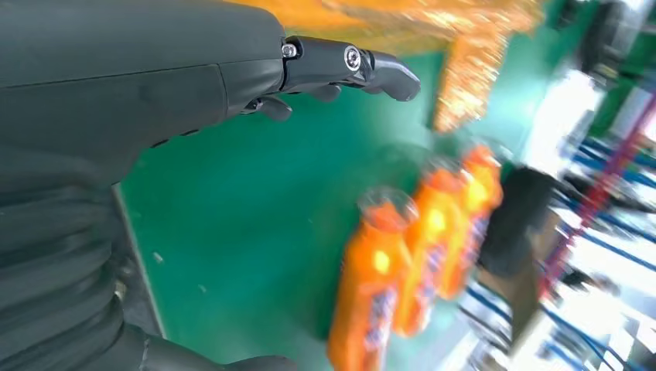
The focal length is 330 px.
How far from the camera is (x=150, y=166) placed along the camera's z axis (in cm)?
18.1

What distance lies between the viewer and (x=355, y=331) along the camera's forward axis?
0.368 meters
